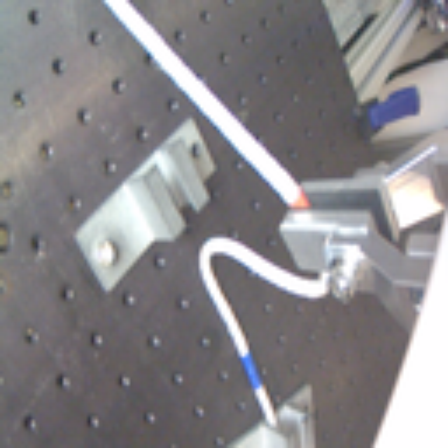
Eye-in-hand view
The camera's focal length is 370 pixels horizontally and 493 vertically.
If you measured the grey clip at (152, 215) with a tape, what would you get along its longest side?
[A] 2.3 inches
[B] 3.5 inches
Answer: B
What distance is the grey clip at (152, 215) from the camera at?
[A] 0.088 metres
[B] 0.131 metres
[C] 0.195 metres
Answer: C
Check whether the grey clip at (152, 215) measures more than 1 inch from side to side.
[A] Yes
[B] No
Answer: A
